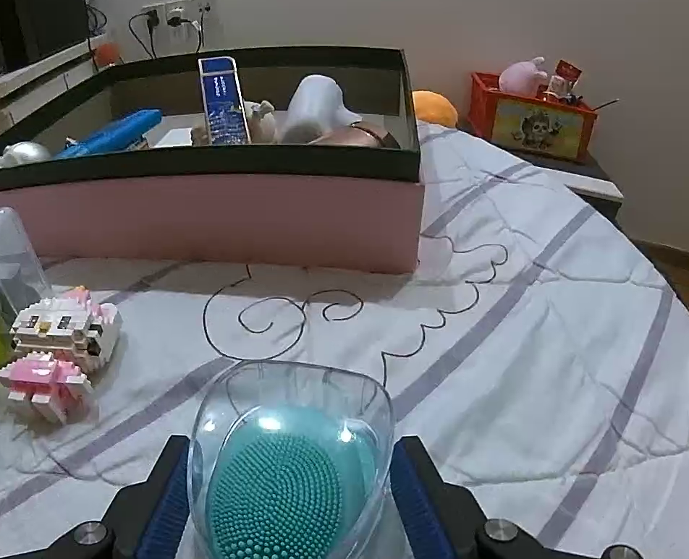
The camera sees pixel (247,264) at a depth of 20.0 cm.
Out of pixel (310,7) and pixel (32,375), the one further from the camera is pixel (310,7).
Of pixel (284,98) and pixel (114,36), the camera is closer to pixel (284,98).
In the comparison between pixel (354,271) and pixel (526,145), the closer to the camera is pixel (354,271).
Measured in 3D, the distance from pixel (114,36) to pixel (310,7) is 61.8 cm.
